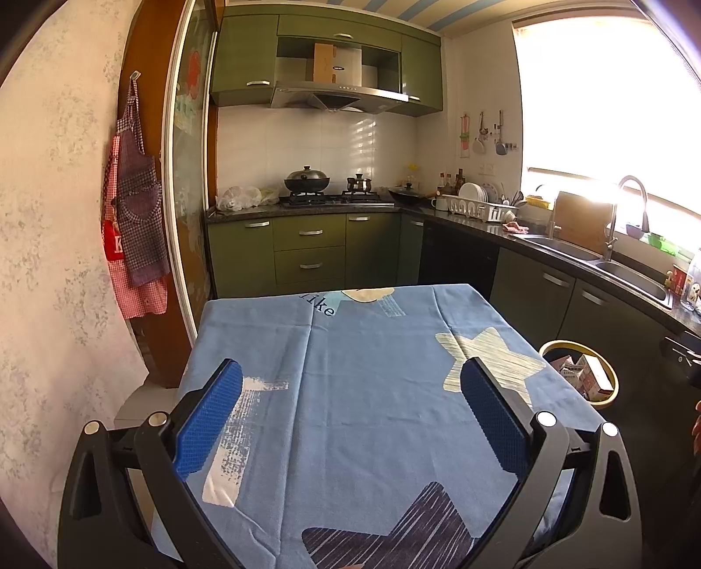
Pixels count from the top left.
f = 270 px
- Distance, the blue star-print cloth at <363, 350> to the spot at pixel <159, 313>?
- approx. 981 mm
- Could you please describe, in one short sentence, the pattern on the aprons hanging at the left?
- The aprons have a checked pattern.
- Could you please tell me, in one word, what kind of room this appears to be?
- Kitchen
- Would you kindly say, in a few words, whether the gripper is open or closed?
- It is open.
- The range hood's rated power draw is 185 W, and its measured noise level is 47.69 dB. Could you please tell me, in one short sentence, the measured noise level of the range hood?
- The range hood's measured noise level is 47.69 dB.
